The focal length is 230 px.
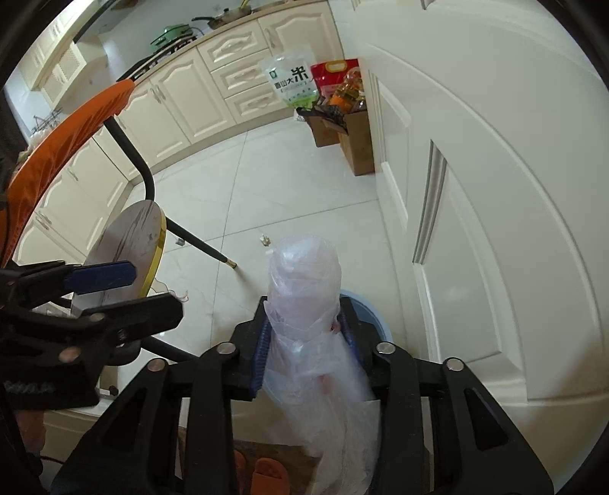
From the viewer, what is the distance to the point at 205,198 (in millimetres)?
1197

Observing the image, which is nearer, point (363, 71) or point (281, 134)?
point (363, 71)

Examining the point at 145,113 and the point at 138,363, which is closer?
the point at 138,363

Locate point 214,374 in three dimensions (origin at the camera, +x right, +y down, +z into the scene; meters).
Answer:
(-0.029, 0.043, 0.065)

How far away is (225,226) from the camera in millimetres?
1026

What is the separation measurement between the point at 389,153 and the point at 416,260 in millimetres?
252

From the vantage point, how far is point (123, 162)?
5.037 ft

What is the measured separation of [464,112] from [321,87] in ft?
3.462

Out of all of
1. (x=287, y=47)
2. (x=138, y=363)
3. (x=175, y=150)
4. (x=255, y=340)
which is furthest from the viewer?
(x=175, y=150)

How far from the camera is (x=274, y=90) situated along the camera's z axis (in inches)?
48.40

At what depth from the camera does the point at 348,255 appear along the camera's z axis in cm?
78.3

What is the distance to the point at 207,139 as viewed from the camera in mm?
1557

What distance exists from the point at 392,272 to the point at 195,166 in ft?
4.660

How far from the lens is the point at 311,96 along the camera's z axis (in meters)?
1.211

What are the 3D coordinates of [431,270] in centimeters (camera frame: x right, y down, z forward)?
(20.8, 4.2, 33.5)

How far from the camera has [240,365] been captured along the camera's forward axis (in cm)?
7.3

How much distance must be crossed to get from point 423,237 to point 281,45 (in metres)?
1.398
